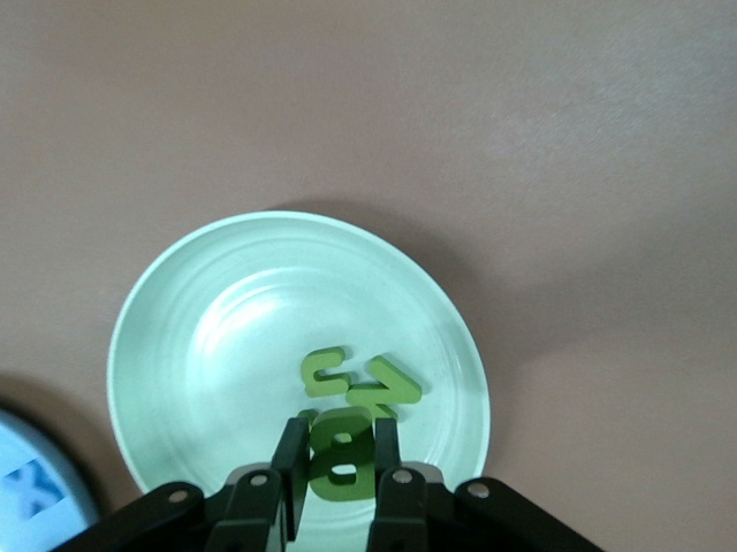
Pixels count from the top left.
- quick check: the surface at [661, 162] or the surface at [134, 236] closer to cam?
- the surface at [661, 162]
- Measure the surface at [175, 453] to the surface at [124, 171], straight line. Use centimetres.
- about 16.2 centimeters
- closest to cam between the surface at [66, 449] and the surface at [124, 171]?
- the surface at [124, 171]
